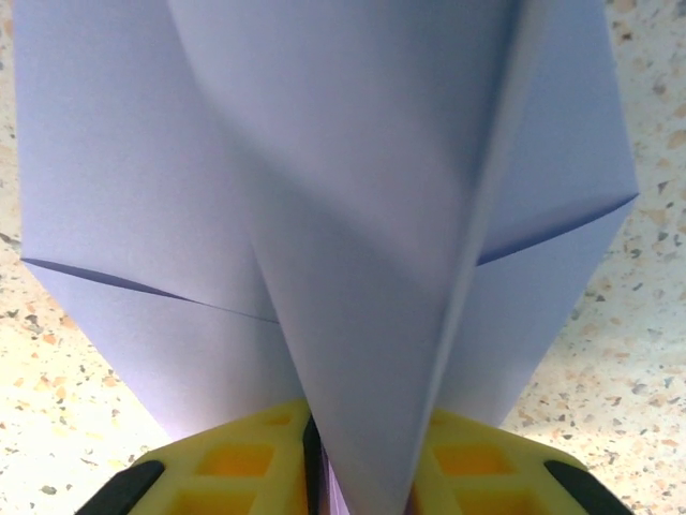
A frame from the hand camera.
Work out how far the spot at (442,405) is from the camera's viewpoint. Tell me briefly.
The depth of the spot at (442,405) is 0.087m.
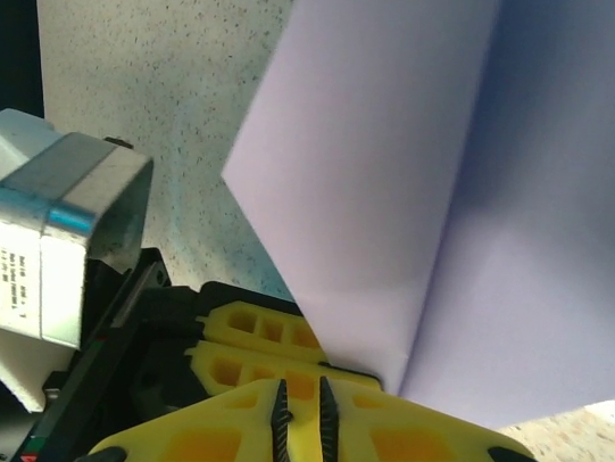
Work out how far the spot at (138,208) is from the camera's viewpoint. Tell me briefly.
The depth of the spot at (138,208) is 0.133m.
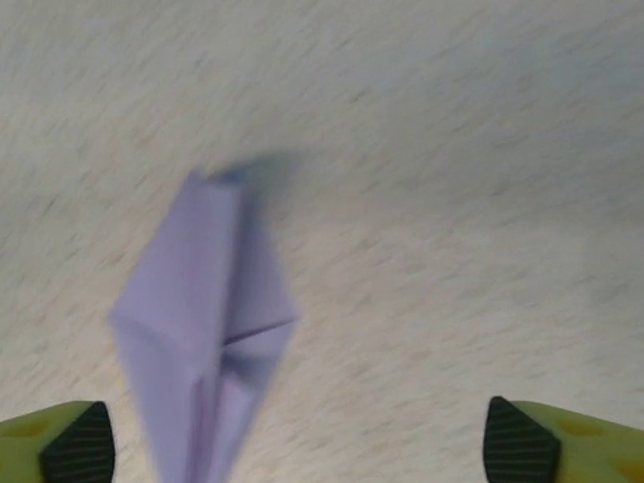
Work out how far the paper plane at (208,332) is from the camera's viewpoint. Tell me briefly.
The depth of the paper plane at (208,332) is 0.317m.
